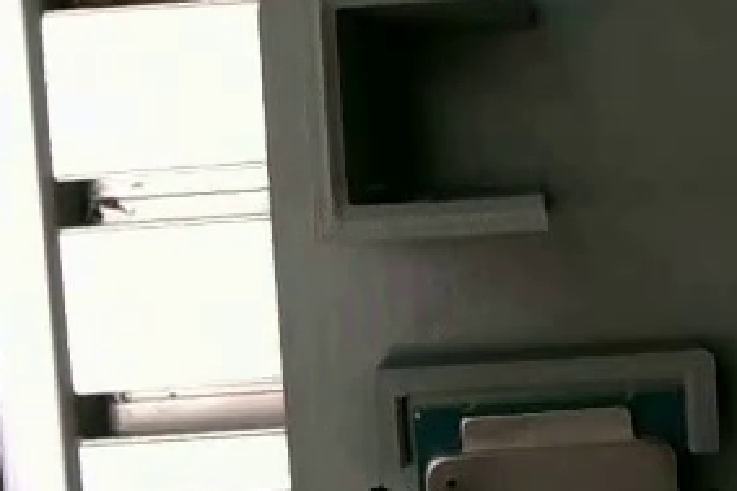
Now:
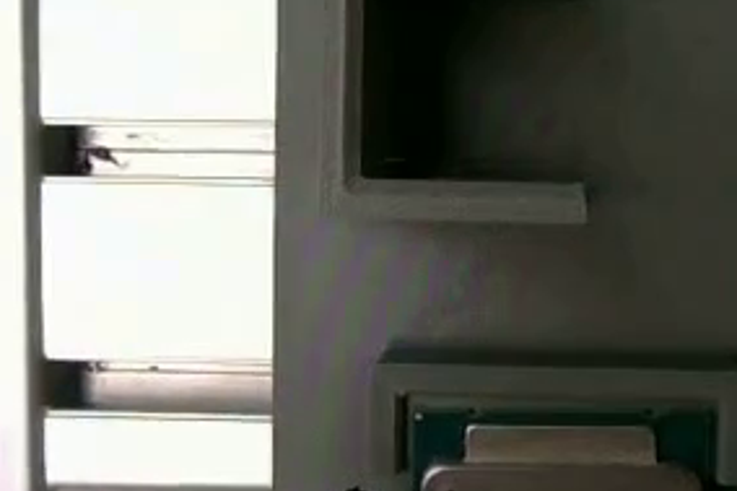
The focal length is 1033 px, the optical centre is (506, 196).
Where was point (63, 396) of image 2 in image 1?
[94, 427]
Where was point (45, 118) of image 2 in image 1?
[58, 176]
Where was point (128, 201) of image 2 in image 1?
[138, 244]
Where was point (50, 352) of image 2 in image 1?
[79, 388]
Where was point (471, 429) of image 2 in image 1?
[465, 422]
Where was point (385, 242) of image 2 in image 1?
[375, 262]
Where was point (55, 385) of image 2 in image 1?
[86, 418]
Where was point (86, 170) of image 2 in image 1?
[98, 219]
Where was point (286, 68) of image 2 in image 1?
[273, 113]
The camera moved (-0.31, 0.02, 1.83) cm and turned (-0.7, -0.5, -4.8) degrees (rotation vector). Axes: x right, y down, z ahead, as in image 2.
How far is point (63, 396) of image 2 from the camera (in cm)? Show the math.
In image 1: (94, 427)
Lens distortion: small
With the camera's turn undone = (94, 427) rotated by (0.7, 0.5, 4.8) degrees = (88, 378)
Disparity in x = 88 - 63 = 25 px
Pixels from centre = 88 - 506 = -418 px
Depth = (focal length × move right - pixels from centre × move ahead) / disparity = (1033 × (-0.31) - (-418) × 1.83) / 25 = (-320.23 - (-764.94)) / 25 = 444.71 / 25 = 17.8 cm
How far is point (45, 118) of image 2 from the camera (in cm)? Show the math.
In image 1: (58, 176)
Lens distortion: small
With the camera's turn undone = (58, 176) rotated by (0.7, 0.5, 4.8) degrees = (72, 127)
Disparity in x = 72 - 45 = 27 px
Pixels from centre = 72 - 506 = -434 px
Depth = (focal length × move right - pixels from centre × move ahead) / disparity = (1033 × (-0.31) - (-434) × 1.83) / 27 = (-320.23 - (-794.22)) / 27 = 473.99 / 27 = 17.6 cm
